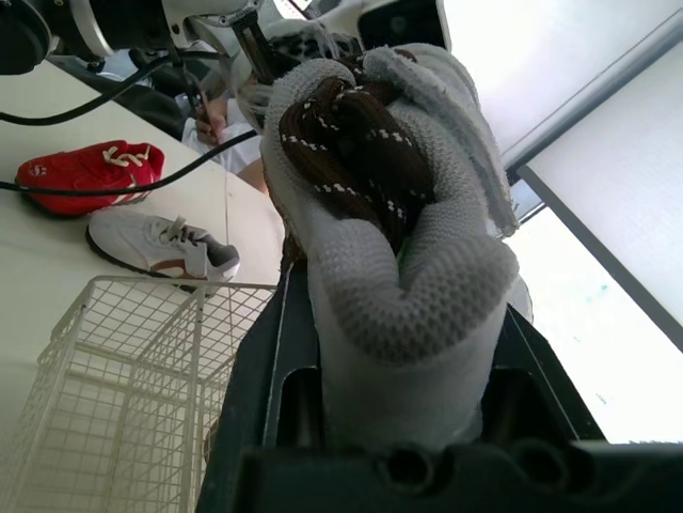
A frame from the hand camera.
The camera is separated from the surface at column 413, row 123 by 71 millimetres.
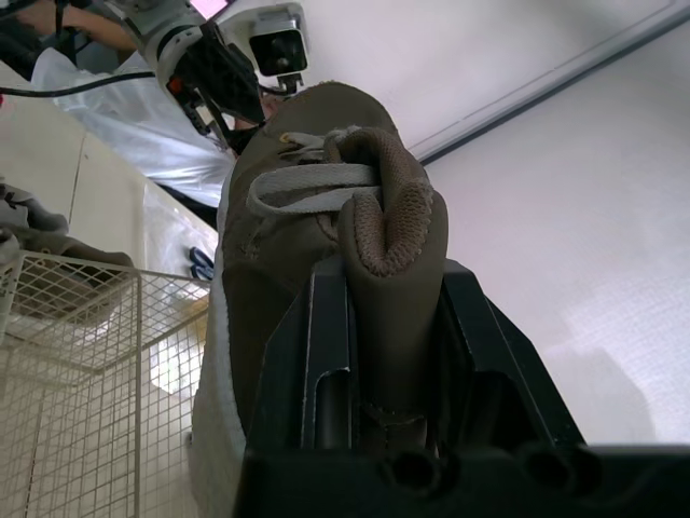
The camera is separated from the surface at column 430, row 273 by 70 millimetres.
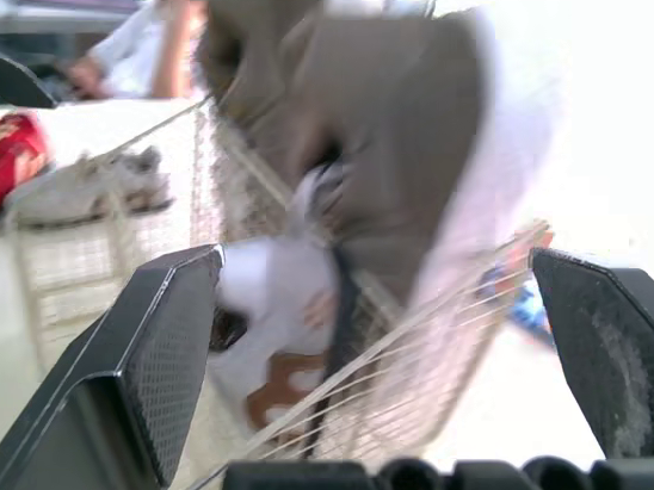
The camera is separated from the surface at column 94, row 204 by 484 millimetres.
